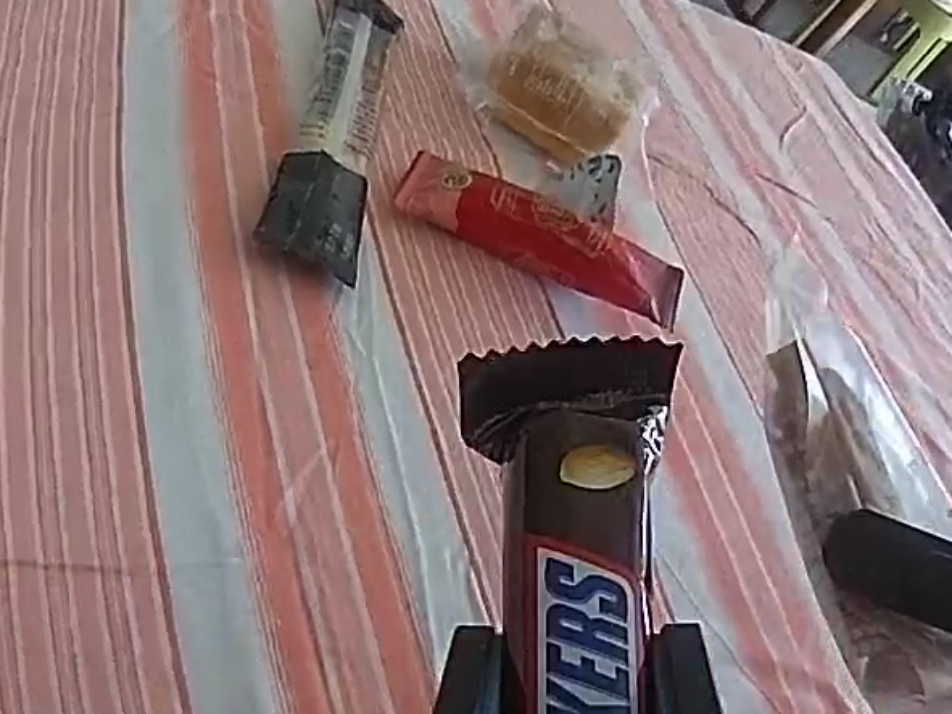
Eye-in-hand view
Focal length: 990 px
Reading this photo left to right like a line of text, which comes first, the red packet at (537, 231) or the black-and-yellow bar?
Answer:
the black-and-yellow bar
If the red packet at (537, 231) were pushed toward the left edge of the photo, would it get horizontally farther from the black-and-yellow bar?
Answer:
no
